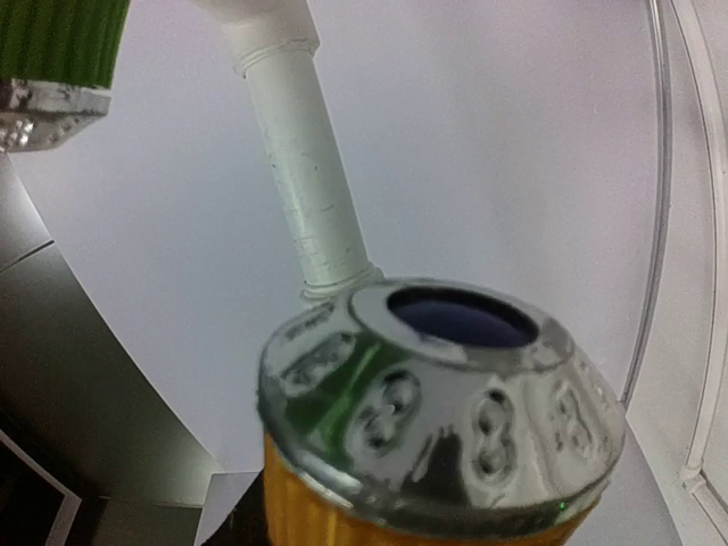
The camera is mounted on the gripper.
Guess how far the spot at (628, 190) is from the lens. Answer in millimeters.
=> 454
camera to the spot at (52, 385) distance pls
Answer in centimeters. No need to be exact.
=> 80
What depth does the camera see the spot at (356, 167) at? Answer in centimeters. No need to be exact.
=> 46
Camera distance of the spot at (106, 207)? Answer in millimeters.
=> 491
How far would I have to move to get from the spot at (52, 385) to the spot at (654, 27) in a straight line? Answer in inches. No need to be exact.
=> 55
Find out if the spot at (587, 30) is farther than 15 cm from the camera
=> yes
